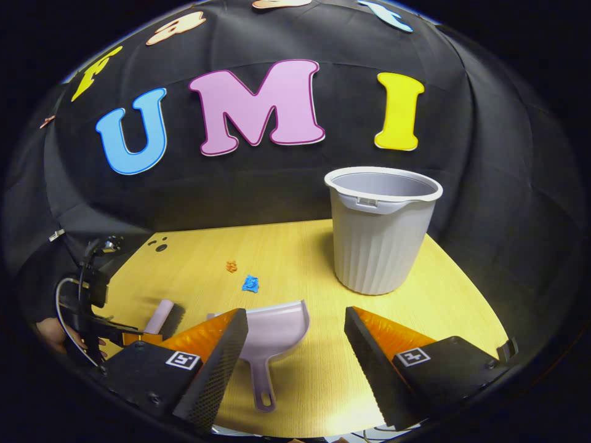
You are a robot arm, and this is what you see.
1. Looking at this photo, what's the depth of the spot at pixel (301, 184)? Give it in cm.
59.4 centimeters
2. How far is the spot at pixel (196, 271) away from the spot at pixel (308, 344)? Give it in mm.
360 millimeters
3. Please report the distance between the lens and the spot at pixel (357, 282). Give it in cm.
35.1 centimeters
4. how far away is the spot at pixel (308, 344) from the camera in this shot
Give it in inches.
10.6 inches
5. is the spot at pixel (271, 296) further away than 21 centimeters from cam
yes
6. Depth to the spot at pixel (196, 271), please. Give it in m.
0.468 meters
